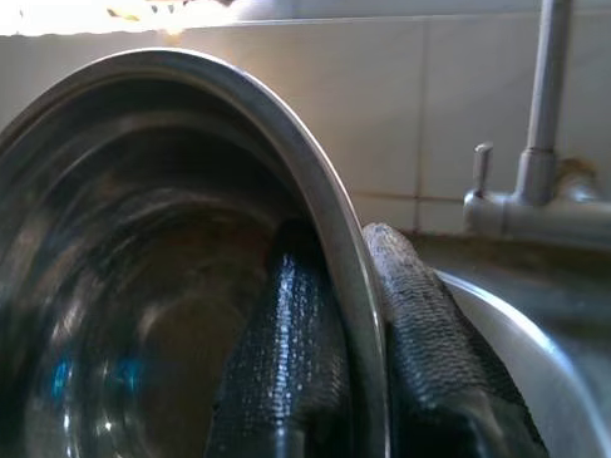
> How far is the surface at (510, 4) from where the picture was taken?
44.5 centimeters
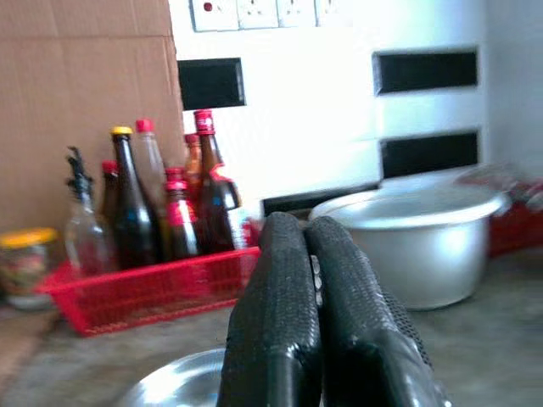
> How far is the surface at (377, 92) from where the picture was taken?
77.5 centimeters
